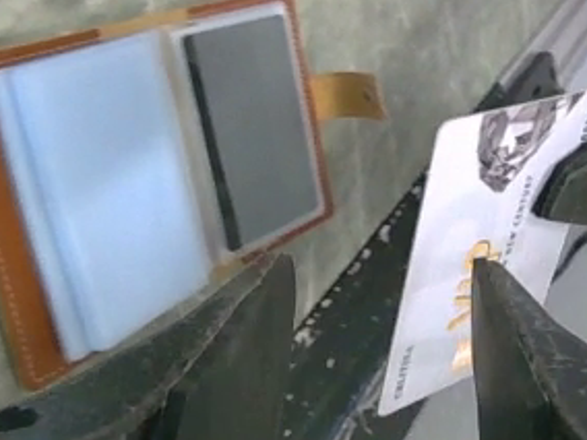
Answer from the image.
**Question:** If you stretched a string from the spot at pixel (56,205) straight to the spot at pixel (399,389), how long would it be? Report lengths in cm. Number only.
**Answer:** 12.3

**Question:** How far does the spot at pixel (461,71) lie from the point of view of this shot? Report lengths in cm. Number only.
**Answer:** 49.7

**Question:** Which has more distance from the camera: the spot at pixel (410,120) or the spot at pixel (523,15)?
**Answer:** spot at pixel (523,15)

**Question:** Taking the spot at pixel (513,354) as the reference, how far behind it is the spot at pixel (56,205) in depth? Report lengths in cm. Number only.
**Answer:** 16.5

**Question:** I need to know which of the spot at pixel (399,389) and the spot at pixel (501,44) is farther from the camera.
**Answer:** spot at pixel (501,44)

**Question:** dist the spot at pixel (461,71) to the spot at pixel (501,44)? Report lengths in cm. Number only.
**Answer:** 6.5

